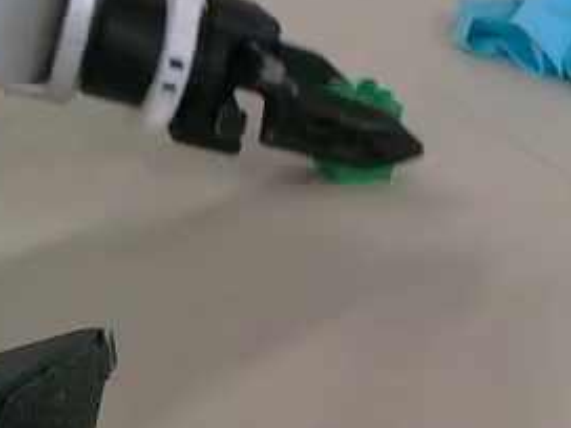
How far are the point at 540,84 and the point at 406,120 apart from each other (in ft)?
0.492

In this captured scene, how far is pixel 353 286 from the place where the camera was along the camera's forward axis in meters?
0.318

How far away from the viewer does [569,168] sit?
447 mm

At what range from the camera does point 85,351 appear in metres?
0.094

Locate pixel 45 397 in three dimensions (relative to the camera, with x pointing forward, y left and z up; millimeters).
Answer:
(83, 24, -18)

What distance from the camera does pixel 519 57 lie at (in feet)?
2.024

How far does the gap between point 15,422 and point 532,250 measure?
312 millimetres

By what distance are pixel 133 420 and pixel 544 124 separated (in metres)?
0.354

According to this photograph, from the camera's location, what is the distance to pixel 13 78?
1.059 feet

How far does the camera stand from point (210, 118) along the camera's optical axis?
35.5cm

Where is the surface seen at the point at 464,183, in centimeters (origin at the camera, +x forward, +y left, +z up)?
(41.4, -9.1, 1.5)

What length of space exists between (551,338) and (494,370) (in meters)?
0.034

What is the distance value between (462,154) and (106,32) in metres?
0.207

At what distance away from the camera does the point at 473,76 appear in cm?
57.9

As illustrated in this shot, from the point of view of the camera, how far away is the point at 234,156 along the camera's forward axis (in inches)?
16.07

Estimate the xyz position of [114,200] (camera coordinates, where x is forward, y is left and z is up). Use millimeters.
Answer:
(358, 71, 5)

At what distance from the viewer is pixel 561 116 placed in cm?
52.7

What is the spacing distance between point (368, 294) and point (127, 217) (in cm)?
10.5
